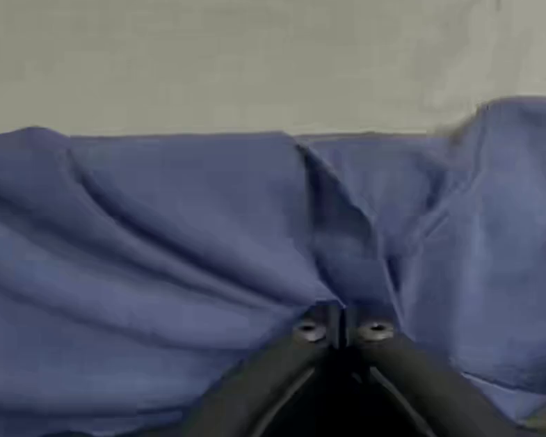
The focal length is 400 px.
Q: What depth would a depth sensor at the camera report for the surface at (x=231, y=295)? Use a full sentence.
A: The camera's distance to the surface at (x=231, y=295) comes out to 13.2 cm.
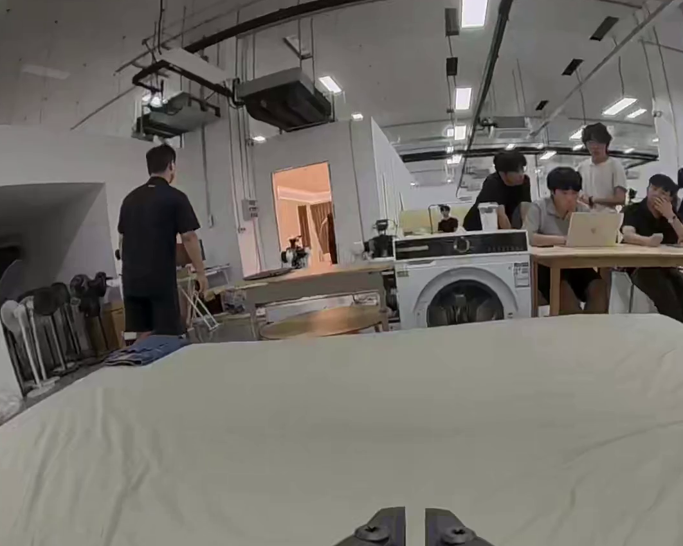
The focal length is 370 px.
Q: What depth would a depth sensor at the camera report for the surface at (x=371, y=214)? Use a full sentence.
A: The camera's distance to the surface at (x=371, y=214) comes out to 654.0 cm.
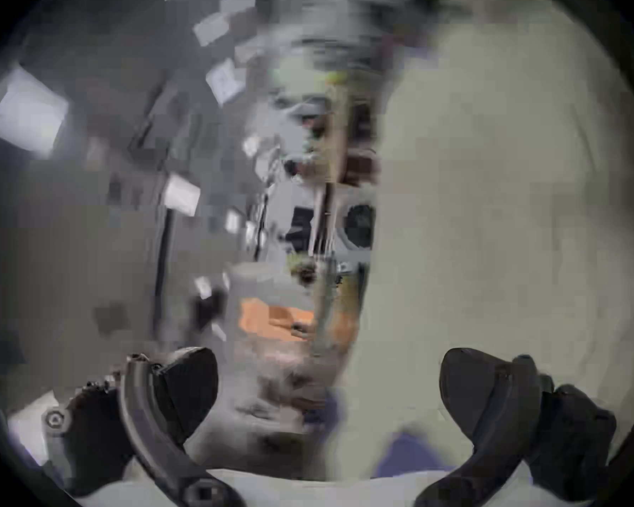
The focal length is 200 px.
Q: What depth would a depth sensor at the camera report for the surface at (x=390, y=254)? Use a full sentence.
A: The camera's distance to the surface at (x=390, y=254) comes out to 81.5 cm.
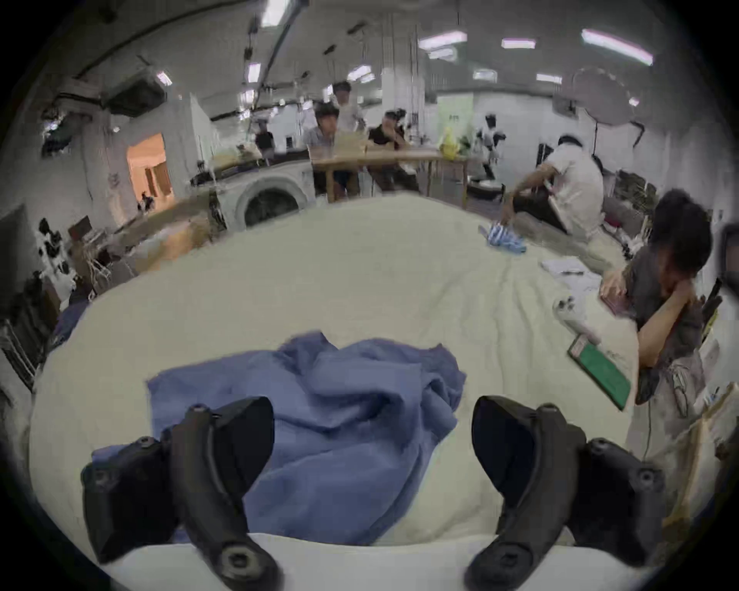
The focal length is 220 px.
Q: What depth would a depth sensor at the camera report for the surface at (x=392, y=132)? Use a full sentence.
A: The camera's distance to the surface at (x=392, y=132) comes out to 187.0 cm.
